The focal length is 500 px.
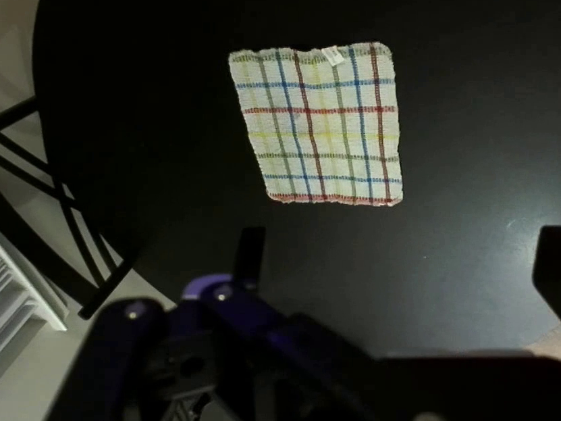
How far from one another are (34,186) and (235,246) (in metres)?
0.460

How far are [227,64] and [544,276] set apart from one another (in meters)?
0.686

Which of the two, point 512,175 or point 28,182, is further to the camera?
point 28,182

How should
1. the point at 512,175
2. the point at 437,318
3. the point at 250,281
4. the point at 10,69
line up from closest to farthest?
the point at 250,281, the point at 512,175, the point at 437,318, the point at 10,69

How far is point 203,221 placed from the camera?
101.7 centimetres

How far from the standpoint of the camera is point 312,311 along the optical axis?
3.595ft

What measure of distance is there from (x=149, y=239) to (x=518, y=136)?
0.774 m

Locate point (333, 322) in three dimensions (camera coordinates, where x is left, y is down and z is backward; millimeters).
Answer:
(-118, 247, -1097)

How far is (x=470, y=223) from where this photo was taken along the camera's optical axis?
2.681 ft

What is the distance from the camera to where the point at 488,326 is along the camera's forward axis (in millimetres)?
958

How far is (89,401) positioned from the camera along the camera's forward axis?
0.087 m

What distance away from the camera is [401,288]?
967 millimetres

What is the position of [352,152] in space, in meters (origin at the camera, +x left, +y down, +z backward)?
(-0.117, -0.095, -0.800)

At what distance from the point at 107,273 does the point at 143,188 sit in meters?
0.292

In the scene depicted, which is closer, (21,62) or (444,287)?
(444,287)

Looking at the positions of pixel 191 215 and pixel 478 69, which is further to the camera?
pixel 191 215

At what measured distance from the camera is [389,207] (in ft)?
2.788

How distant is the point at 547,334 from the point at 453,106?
520mm

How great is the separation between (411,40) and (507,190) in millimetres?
285

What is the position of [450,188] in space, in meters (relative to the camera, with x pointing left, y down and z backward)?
(-0.276, -0.036, -0.785)

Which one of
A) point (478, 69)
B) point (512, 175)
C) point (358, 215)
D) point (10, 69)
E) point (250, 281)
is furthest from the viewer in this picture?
point (10, 69)

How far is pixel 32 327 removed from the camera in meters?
1.156

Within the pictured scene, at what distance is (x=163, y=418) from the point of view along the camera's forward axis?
4.45 inches
